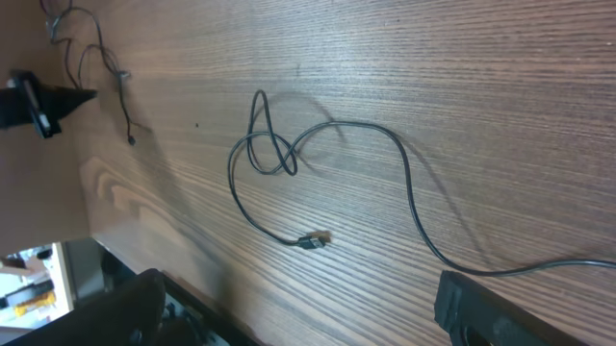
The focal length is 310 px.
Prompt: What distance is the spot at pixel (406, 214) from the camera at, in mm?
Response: 254 millimeters

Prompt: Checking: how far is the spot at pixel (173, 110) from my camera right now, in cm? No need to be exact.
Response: 45 centimeters

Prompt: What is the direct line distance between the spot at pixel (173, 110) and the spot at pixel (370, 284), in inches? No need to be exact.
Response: 14 inches

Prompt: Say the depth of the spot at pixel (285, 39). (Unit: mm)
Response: 297 millimeters

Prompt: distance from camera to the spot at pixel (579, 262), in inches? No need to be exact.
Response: 7 inches

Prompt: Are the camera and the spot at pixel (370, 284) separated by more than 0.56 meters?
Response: No

